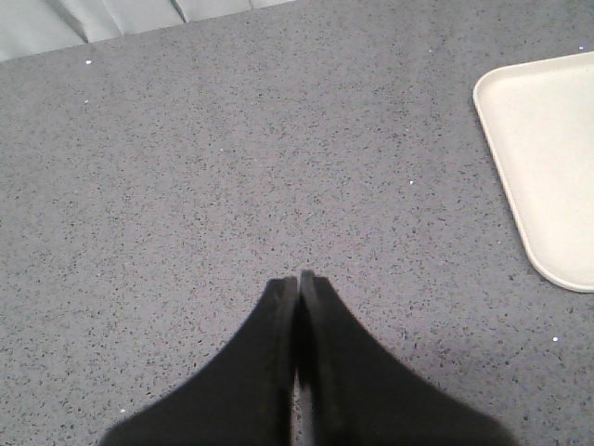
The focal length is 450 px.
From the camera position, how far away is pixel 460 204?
0.370 meters

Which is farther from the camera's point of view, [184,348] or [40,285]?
[40,285]

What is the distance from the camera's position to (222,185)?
0.434 m

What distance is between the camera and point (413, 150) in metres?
0.410

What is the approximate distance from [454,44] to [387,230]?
0.232 m

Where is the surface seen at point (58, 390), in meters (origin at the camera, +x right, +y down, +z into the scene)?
(-0.184, 0.145, 0.353)

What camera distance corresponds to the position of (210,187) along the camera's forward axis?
435 millimetres

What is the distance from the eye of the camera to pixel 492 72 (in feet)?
1.387

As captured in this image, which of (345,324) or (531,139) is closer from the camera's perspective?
(345,324)

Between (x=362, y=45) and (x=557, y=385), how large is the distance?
0.370m

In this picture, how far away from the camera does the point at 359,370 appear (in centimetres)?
7.5

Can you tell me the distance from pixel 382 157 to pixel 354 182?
0.037 m

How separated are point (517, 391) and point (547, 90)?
266 millimetres

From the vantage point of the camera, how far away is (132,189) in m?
0.454

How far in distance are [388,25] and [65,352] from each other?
0.453m

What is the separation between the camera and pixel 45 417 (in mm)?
343

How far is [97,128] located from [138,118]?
48mm

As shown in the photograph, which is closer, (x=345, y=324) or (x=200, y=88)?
(x=345, y=324)

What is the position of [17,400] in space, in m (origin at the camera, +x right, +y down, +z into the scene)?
(-0.218, 0.154, 0.355)

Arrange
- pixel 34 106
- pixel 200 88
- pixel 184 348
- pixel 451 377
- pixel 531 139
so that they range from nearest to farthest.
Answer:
pixel 451 377, pixel 184 348, pixel 531 139, pixel 200 88, pixel 34 106

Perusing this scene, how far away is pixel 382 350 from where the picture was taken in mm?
82

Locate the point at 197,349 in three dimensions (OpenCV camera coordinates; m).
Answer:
(-0.077, 0.112, 0.348)

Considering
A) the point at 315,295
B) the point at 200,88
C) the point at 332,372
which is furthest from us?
the point at 200,88
